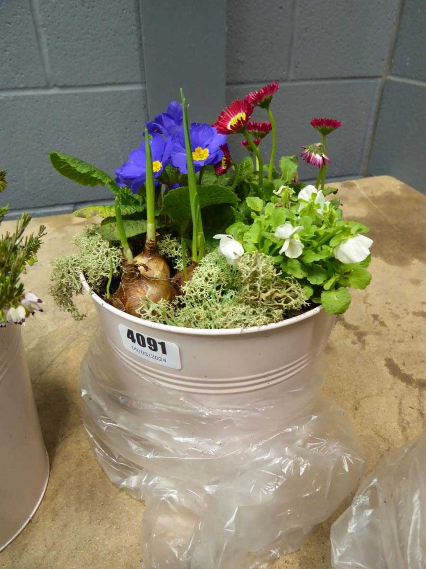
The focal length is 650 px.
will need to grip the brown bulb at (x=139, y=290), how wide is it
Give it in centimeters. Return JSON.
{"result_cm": 4.5}
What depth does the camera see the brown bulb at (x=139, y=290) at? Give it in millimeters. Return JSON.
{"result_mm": 594}
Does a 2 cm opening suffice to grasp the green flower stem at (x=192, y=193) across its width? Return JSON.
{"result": true}
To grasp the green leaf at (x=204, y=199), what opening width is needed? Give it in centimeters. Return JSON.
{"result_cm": 4.2}
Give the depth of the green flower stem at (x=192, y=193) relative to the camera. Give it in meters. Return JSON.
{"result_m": 0.572}
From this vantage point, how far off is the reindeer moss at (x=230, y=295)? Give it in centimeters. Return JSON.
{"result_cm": 60.0}
